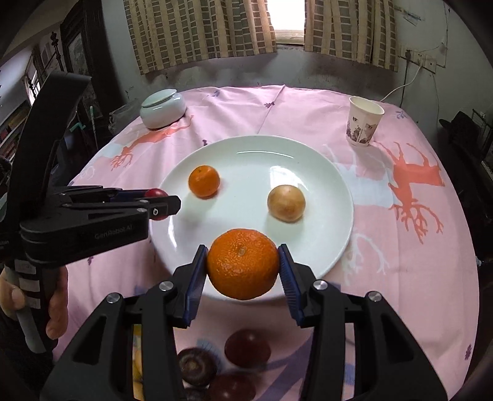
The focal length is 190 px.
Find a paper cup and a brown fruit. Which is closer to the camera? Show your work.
Paper cup: at (365, 113), depth ~ 24.8 cm
Brown fruit: at (286, 202), depth ~ 20.9 cm
Compare the depths: 20.9 < 24.8
Answer: brown fruit
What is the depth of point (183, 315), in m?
0.06
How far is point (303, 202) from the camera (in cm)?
21.0
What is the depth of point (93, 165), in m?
0.39
